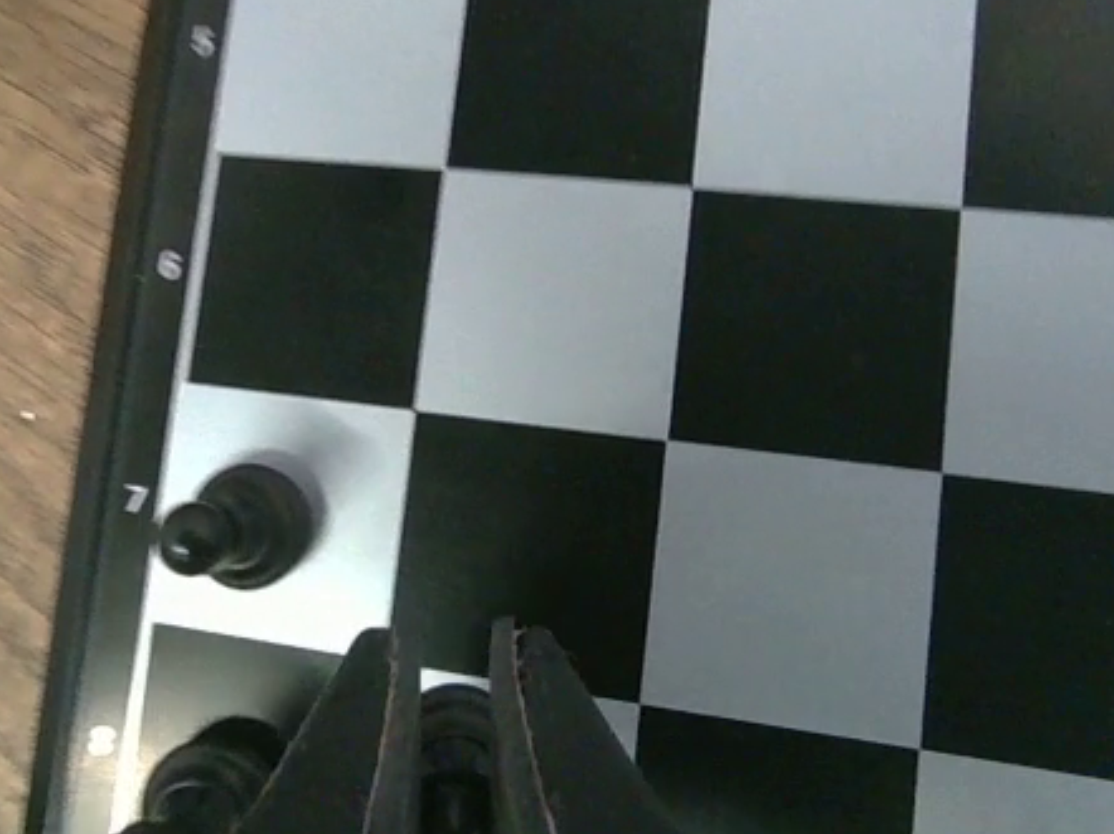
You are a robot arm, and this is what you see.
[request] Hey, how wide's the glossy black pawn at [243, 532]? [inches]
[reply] roughly 0.6 in
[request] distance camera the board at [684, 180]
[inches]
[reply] roughly 4.8 in
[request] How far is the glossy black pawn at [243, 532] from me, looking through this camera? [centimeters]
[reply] roughly 11.4 cm
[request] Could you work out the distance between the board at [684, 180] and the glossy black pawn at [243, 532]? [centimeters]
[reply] roughly 6.9 cm
